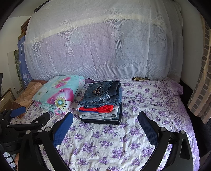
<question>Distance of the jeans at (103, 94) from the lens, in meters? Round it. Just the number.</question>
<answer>0.40</answer>
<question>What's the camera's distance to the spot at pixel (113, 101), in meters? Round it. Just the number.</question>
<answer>0.41</answer>
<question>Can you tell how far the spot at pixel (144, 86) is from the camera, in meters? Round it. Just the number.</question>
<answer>0.65</answer>
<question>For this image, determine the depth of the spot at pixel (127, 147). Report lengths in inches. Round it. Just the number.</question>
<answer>13</answer>
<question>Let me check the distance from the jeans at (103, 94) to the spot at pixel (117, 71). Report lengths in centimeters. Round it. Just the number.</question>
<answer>36</answer>
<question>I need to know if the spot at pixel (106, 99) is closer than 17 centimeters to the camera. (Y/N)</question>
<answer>N</answer>
